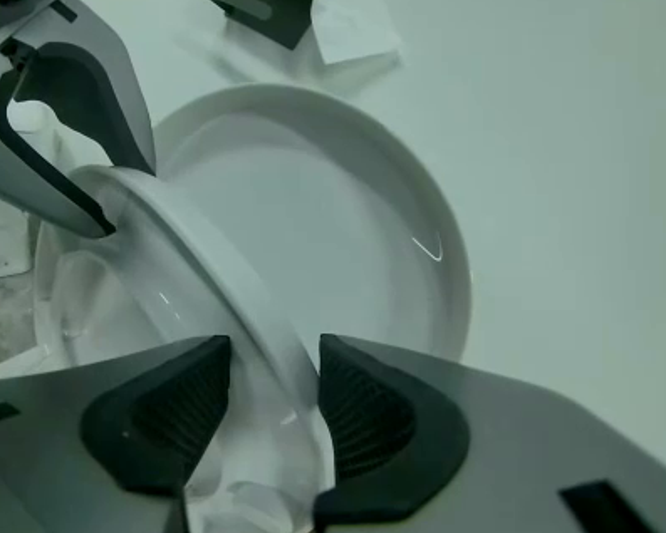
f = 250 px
farther-by point x=128, y=39 vs point x=277, y=255 - 127 mm
estimated depth of point x=450, y=41 - 242 mm
depth of point x=182, y=138 - 184 mm
depth to point x=262, y=153 - 191 mm
point x=478, y=138 depth (from camera) - 282 mm
point x=366, y=275 distance to camera - 202 mm
